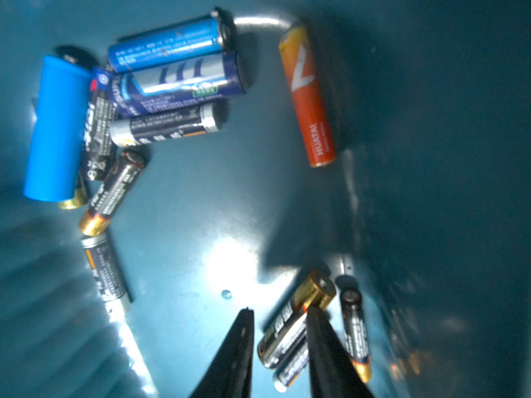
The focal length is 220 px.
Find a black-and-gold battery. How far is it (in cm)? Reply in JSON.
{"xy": [315, 292], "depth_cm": 9.3}
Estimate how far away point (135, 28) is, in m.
0.082
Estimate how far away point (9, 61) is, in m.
0.085
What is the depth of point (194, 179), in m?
0.096
